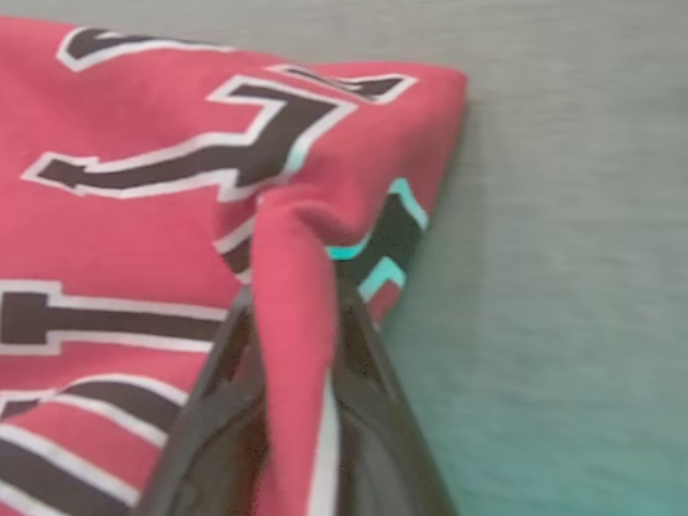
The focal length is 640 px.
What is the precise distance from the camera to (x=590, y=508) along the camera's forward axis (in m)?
0.092

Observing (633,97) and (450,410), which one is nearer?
(450,410)

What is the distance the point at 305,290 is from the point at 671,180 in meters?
0.077

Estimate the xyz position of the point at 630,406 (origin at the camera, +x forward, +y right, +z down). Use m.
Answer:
(0.099, 0.043, 0.022)

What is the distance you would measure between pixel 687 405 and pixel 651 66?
0.077m

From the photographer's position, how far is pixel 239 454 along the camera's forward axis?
70mm

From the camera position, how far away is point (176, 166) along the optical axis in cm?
11.8

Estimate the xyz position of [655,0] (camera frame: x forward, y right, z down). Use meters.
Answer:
(0.155, 0.073, -0.061)

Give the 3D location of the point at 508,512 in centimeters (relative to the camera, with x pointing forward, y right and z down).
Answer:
(9.4, 2.3, 3.6)

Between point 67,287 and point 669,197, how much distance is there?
0.360ft

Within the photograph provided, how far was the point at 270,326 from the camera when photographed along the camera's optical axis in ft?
0.263

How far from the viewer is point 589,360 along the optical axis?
4.10 inches

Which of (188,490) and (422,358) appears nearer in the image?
(188,490)

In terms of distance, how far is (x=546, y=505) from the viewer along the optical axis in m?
0.093

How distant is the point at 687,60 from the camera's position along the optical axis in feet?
0.460

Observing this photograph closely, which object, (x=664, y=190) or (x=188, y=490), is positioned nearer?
(x=188, y=490)

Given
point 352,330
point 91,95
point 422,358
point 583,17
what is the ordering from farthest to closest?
1. point 583,17
2. point 91,95
3. point 422,358
4. point 352,330

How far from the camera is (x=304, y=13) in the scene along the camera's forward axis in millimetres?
185

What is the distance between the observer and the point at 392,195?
0.371ft

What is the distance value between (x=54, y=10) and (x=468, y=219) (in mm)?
189

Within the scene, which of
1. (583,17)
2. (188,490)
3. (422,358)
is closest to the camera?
(188,490)

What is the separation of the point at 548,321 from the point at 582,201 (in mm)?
27

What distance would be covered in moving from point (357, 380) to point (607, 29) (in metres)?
0.117
